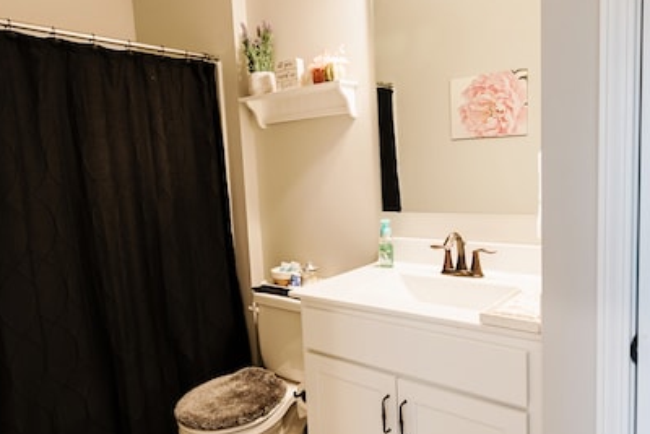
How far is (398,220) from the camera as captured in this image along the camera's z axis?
1801 mm

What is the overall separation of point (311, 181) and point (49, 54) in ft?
3.60

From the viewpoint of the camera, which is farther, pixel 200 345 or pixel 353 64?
pixel 200 345

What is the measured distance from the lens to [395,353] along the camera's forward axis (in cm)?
127

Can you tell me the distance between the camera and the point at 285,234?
2.24 meters

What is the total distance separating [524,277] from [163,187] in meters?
1.52

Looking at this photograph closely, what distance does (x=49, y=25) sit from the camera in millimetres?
2365

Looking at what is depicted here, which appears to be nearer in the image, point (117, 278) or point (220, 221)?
point (117, 278)

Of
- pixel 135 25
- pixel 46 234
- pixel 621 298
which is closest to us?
pixel 621 298

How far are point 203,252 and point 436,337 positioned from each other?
1328 mm

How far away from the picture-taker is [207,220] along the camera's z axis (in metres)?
2.21

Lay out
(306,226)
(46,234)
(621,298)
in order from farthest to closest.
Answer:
(306,226) → (46,234) → (621,298)

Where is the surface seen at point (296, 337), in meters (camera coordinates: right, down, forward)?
(-0.12, 0.53, 2.05)

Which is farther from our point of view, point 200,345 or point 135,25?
point 135,25

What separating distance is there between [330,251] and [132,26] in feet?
5.89

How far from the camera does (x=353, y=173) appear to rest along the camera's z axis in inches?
74.9

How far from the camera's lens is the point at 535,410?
3.40ft

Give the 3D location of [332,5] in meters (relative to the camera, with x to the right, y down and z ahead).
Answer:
(0.04, -0.87, 1.87)

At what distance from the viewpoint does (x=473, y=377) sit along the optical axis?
113cm

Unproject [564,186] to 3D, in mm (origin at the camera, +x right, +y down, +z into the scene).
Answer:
(479, -61, 881)

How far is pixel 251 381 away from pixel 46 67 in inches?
55.8

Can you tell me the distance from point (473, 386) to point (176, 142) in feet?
5.30

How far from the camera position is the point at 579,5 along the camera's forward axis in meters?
0.82
